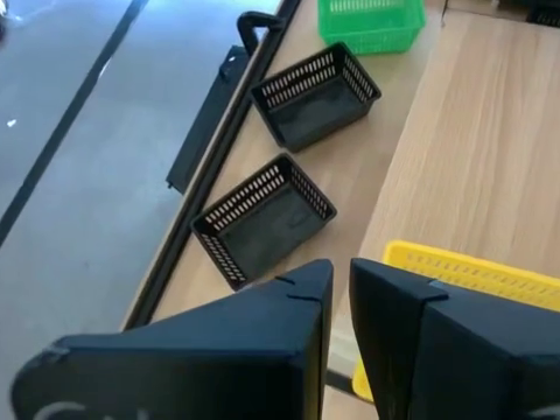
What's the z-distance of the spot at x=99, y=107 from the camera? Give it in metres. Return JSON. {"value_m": 1.796}
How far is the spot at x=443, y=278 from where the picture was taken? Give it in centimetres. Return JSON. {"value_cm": 28.2}
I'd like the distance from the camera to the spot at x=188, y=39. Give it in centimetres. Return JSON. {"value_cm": 185.0}
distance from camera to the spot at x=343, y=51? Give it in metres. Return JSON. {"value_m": 0.551}
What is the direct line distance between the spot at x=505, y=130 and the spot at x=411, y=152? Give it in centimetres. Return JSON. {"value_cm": 9.4}
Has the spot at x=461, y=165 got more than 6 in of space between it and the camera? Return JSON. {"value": true}
